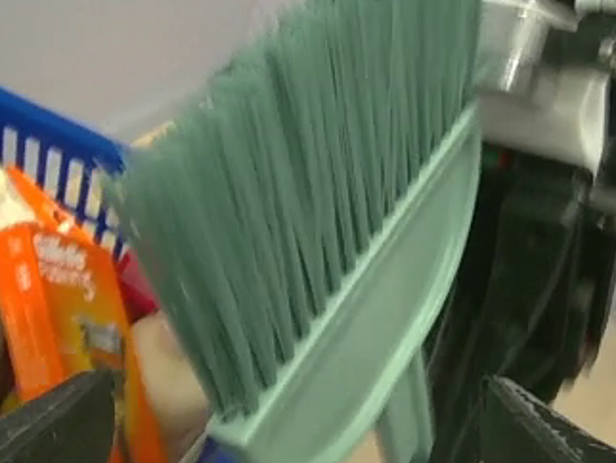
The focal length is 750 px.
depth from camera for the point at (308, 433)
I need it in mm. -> The camera is separated from the point at (308, 433) by 162 mm.
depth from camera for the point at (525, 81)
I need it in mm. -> The camera is separated from the point at (525, 81) by 206 mm.
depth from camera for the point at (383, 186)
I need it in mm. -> The camera is separated from the point at (383, 186) by 170 mm.
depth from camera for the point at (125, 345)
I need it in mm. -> The camera is separated from the point at (125, 345) by 459 mm.
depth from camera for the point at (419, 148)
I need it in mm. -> The camera is separated from the point at (419, 148) by 183 mm.
